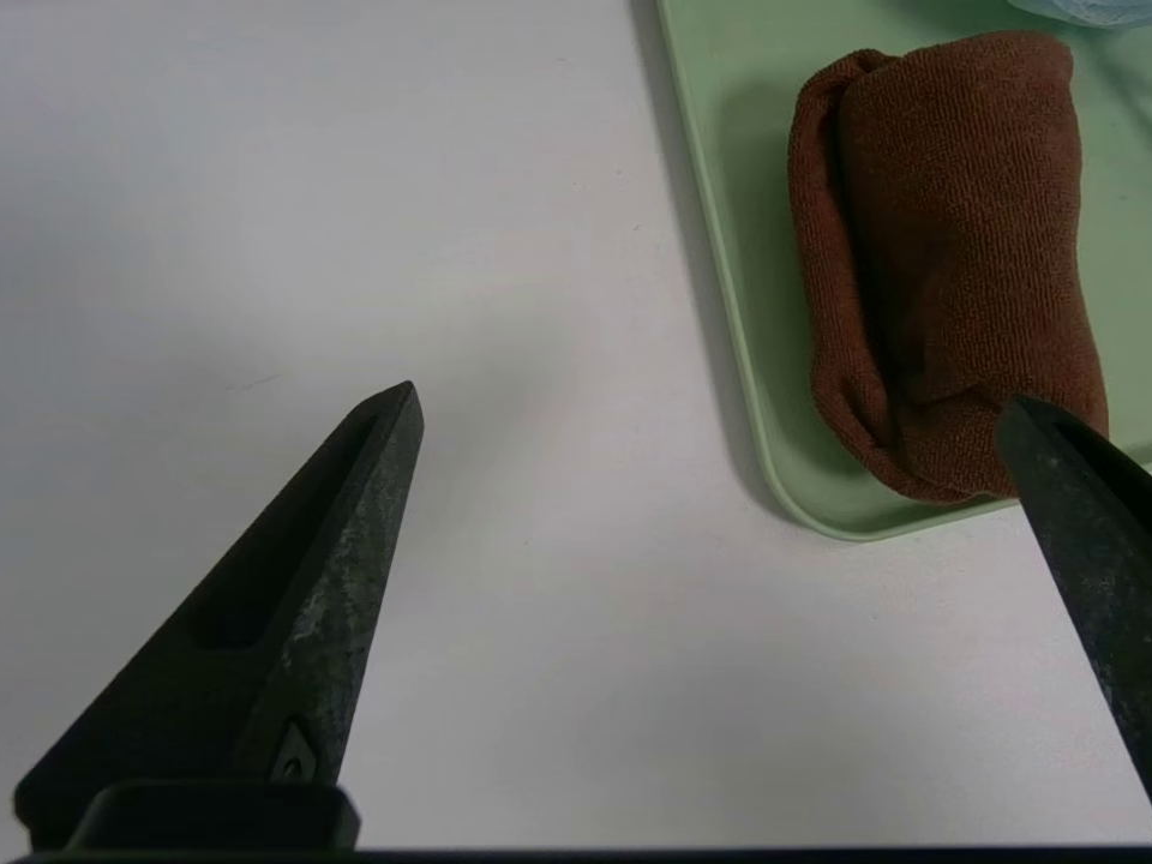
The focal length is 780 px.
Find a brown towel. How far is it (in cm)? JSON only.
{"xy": [933, 154], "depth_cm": 20.3}
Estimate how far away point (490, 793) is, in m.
0.243
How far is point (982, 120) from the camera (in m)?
0.198
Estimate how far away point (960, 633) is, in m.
0.266
